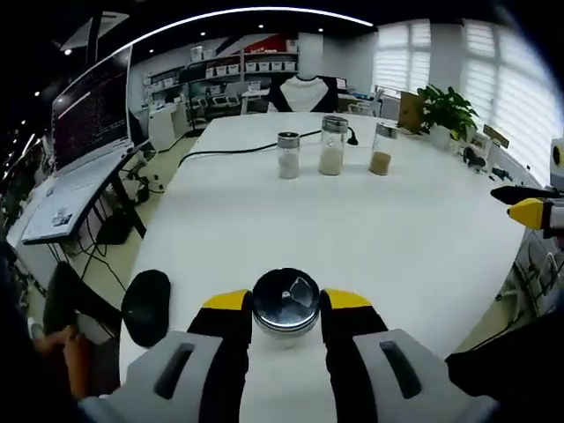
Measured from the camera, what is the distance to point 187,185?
365mm

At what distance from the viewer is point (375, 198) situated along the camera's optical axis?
1.105 ft

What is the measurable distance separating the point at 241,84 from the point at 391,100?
3.164 m

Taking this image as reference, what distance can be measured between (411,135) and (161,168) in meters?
2.798

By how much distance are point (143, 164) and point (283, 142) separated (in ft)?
5.847

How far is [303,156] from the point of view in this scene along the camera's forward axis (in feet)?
1.562

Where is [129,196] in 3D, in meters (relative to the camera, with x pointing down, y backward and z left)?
(-0.132, -1.289, 1.528)

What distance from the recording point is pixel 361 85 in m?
3.487

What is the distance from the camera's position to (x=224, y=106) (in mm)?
3548

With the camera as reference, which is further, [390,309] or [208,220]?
[208,220]

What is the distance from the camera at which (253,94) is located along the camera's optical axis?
2599 millimetres

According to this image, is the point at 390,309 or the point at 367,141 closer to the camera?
the point at 390,309

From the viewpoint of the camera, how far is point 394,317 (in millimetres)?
161

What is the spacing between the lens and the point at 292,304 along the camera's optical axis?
10.0 cm

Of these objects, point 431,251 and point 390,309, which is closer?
point 390,309

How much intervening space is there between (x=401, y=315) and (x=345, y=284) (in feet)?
0.276

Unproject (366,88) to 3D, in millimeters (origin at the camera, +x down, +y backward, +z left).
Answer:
(-2842, -3388, -1826)
